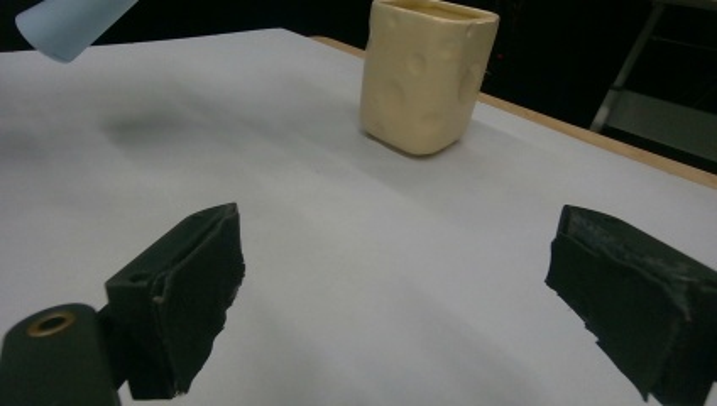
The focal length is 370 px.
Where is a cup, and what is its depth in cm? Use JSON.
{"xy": [432, 38], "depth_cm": 25.8}
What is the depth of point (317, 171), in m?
0.285
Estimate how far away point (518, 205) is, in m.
0.277
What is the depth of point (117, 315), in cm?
6.1
